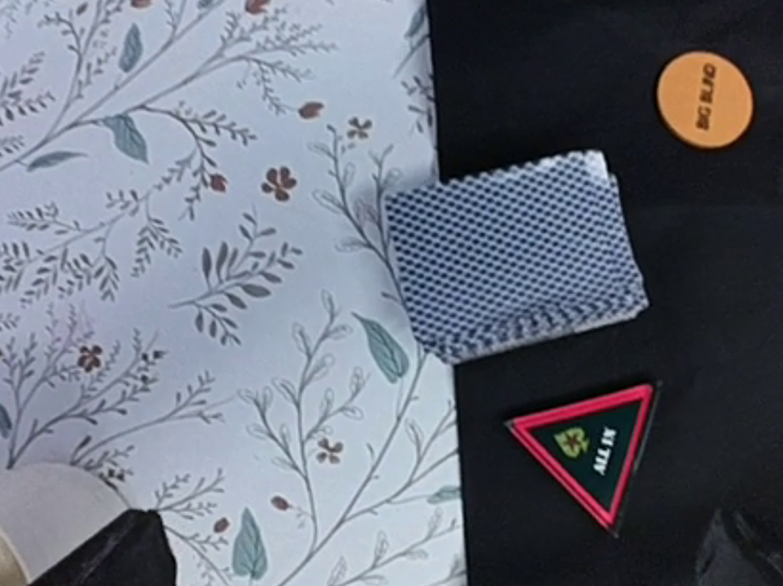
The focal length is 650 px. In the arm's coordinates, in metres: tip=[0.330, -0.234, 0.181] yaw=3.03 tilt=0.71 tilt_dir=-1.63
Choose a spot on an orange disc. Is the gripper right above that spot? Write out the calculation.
Orange disc: pixel (703, 94)
Where the gripper would land: (454, 455)
Error right in the picture: about 0.123 m
Error up in the picture: about 0.164 m
Picture right, in the arm's axes = (cos(yaw), sin(yaw)) = (cos(3.03), sin(3.03)) = (-0.994, 0.111)
Picture up, in the arm's axes = (-sin(yaw), cos(yaw)) = (-0.111, -0.994)
Move = error right * picture right + error up * picture up = 0.123 * (-0.994, 0.111) + 0.164 * (-0.111, -0.994) = (-0.140, -0.149) m
New position = tip + move = (0.330, -0.234) + (-0.140, -0.149) = (0.190, -0.383) m
Length of the move = sqrt((-0.140)^2 + (-0.149)^2) = 0.204 m
Lined up (within 0.02 m)? 0.204 >= 0.02, so no
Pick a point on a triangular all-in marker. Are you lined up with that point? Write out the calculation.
Triangular all-in marker: pixel (585, 441)
Where the gripper would land: (454, 455)
Error right in the picture: about 0.055 m
Error up in the picture: about 0.005 m
Picture right, in the arm's axes = (cos(yaw), sin(yaw)) = (cos(3.03), sin(3.03)) = (-0.994, 0.111)
Picture up, in the arm's axes = (-sin(yaw), cos(yaw)) = (-0.111, -0.994)
Move = error right * picture right + error up * picture up = 0.055 * (-0.994, 0.111) + 0.005 * (-0.111, -0.994) = (-0.055, 0.001) m
New position = tip + move = (0.330, -0.234) + (-0.055, 0.001) = (0.275, -0.233) m
Length of the move = sqrt((-0.055)^2 + 0.001^2) = 0.055 m
Lined up (within 0.02 m)? 0.055 >= 0.02, so no
